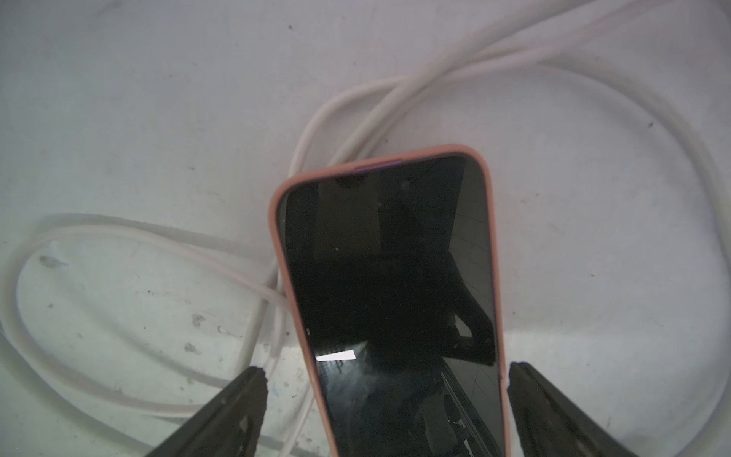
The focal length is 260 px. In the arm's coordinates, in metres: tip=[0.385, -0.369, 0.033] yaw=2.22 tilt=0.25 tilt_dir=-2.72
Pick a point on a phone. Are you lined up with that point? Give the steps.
Phone: pixel (359, 294)
Spot straight below the gripper: (375, 373)
Error right in the image ~ -0.005 m
Error up in the image ~ 0.033 m
Image right, in the arm's axes = (cos(yaw), sin(yaw)) = (cos(2.22), sin(2.22)) = (-0.605, 0.797)
Image up, in the arm's axes = (-sin(yaw), cos(yaw)) = (-0.797, -0.605)
Move = error right * image right + error up * image up = -0.005 * (-0.605, 0.797) + 0.033 * (-0.797, -0.605) = (-0.023, -0.024) m
New position = tip + move = (0.385, -0.369) + (-0.023, -0.024) = (0.362, -0.393) m
Length of the move = sqrt((-0.023)**2 + (-0.024)**2) = 0.033 m
Lined up (within 0.02 m)? 0.033 >= 0.02, so no
